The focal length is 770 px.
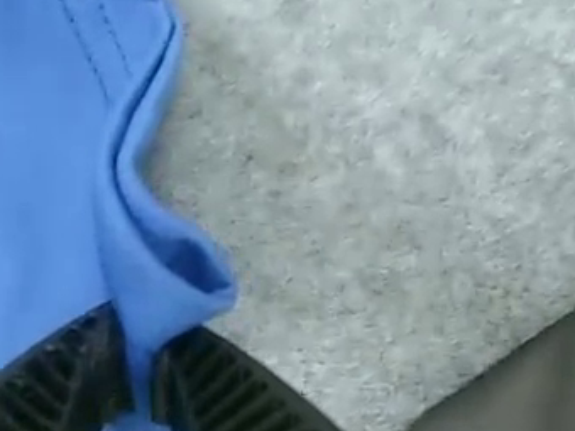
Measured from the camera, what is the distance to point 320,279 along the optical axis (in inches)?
7.24

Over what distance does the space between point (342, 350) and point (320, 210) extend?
38mm

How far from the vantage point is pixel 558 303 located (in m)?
0.20

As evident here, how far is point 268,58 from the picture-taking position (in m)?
0.16

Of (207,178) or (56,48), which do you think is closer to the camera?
(56,48)

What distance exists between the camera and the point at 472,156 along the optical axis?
179 mm

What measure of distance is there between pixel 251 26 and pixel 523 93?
0.06 m

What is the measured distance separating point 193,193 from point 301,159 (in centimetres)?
2.5

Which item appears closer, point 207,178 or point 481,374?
point 207,178

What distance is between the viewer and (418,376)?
198 mm

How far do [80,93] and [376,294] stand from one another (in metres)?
0.08

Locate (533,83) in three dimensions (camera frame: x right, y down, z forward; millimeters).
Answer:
(52, -28, 175)

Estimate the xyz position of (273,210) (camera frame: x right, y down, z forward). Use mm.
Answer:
(-3, -1, 176)

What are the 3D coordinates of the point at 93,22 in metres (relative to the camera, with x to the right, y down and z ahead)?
(-0.038, -0.038, 0.149)

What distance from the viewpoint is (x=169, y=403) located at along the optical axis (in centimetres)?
12.0

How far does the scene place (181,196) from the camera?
0.561 feet

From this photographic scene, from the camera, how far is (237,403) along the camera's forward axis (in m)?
0.11

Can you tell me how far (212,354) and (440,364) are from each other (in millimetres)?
94

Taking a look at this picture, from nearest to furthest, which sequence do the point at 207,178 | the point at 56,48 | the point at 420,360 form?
the point at 56,48 < the point at 207,178 < the point at 420,360

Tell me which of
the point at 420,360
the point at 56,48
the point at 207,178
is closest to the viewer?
the point at 56,48

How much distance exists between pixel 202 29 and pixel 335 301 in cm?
7.2

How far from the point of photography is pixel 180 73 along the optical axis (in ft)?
0.53
